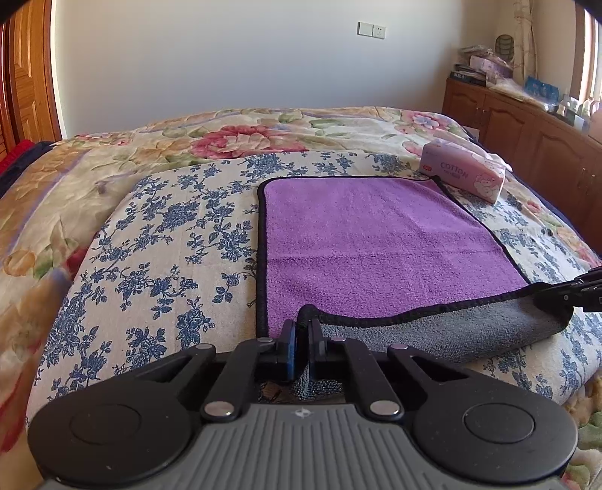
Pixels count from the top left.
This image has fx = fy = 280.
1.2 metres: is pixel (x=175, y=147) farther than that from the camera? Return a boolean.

False

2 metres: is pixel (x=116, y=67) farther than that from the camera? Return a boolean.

False

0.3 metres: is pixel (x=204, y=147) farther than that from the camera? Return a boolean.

True

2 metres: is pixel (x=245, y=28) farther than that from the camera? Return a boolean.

False

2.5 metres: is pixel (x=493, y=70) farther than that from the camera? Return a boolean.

False

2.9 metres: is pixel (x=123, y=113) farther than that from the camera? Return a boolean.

False

